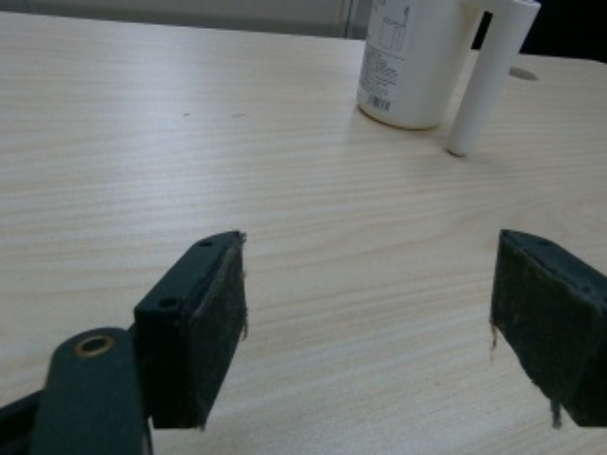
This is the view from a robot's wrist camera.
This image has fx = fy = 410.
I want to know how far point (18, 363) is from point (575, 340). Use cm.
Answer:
14.6 centimeters
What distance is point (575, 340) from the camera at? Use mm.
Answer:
69 millimeters
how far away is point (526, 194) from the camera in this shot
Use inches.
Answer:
9.7 inches
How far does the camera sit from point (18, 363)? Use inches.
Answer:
5.0 inches
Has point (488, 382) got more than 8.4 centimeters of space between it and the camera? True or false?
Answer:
true
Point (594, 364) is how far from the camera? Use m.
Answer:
0.066 meters
